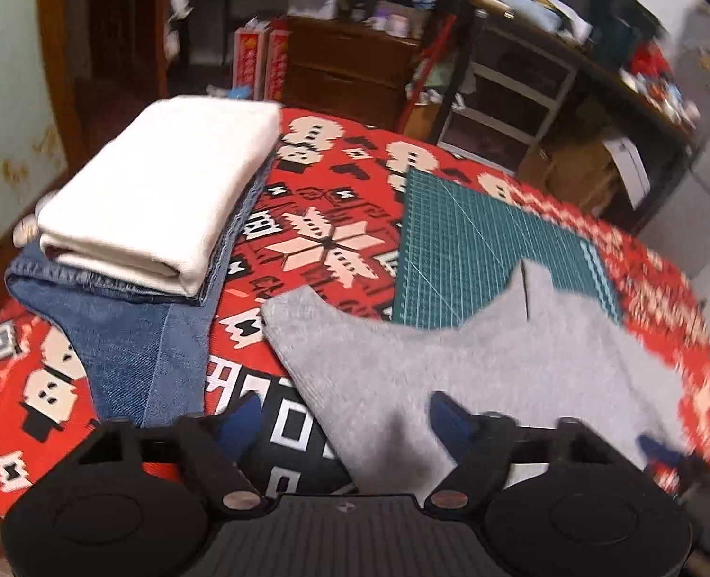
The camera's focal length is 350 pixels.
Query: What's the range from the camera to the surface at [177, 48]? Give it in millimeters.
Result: 1113 mm
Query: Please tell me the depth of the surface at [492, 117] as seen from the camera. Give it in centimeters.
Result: 136.3 cm
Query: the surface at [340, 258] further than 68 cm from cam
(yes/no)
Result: no
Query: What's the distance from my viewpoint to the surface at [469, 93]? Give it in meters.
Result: 1.227 m
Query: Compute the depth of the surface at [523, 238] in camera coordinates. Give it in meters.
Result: 0.383 m
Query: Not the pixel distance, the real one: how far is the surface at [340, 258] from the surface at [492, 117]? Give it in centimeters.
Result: 144.2 cm
